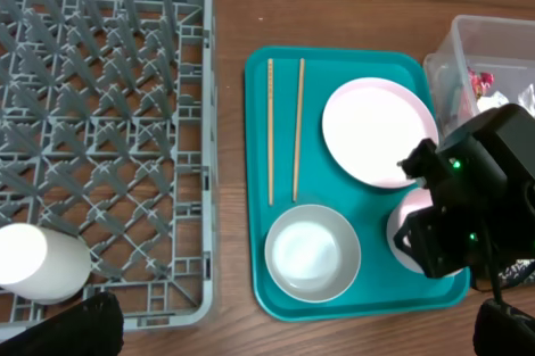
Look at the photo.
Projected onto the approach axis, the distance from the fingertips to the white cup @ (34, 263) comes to 19.4 cm.
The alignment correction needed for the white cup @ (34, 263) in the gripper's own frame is 24.0 cm to the left and 13.9 cm down.
